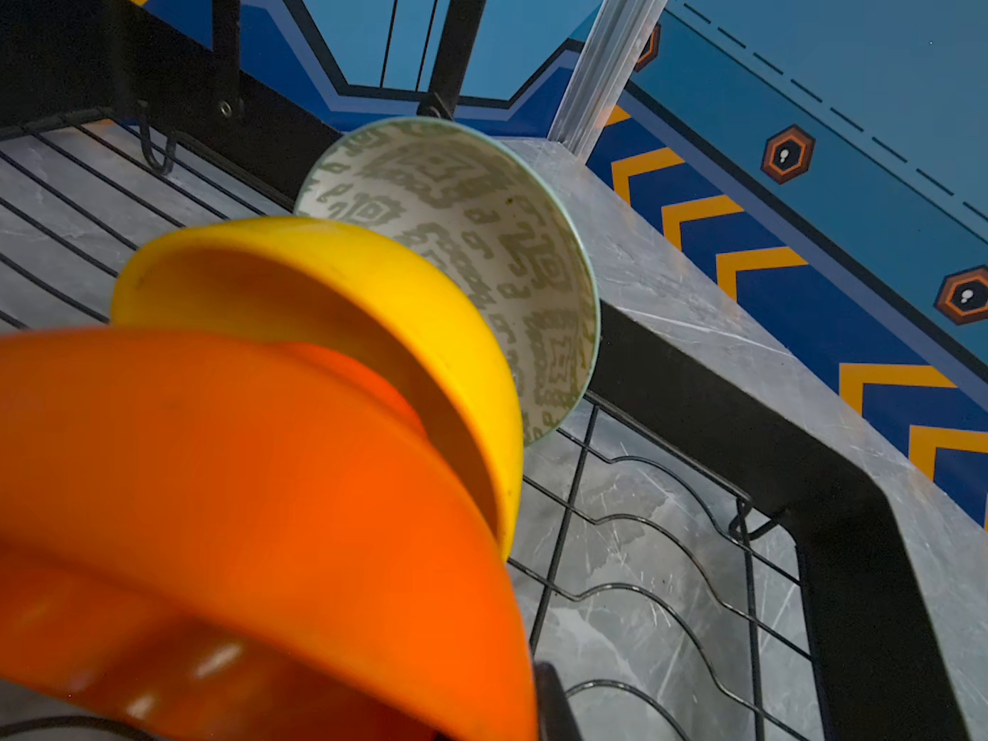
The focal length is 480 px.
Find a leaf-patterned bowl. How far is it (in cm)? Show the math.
Location: (416, 179)
Edges: (354, 131), (592, 371)
Size in the image = √((592 - 354)² + (371 - 131)²) = 338 px
Actual size ≈ 11.1 cm
Depth = focal length · actual size / size in the image = 480 · 11.1 / 338 = 15.8 cm
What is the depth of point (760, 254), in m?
0.509
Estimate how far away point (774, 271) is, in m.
0.506
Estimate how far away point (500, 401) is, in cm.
11.8
